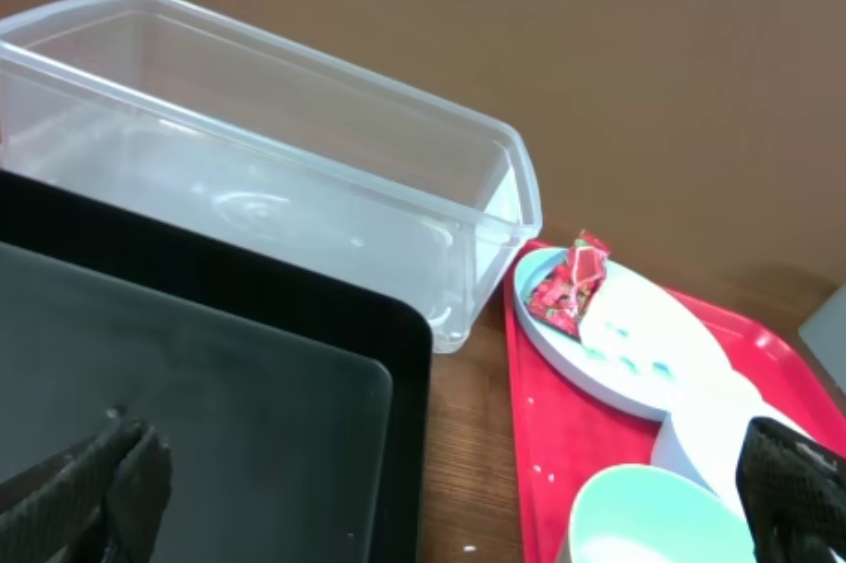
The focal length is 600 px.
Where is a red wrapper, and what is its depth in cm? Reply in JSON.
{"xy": [556, 302], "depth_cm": 45.7}
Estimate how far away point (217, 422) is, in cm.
28.2
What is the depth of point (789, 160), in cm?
60.8
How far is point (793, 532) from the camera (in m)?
0.080
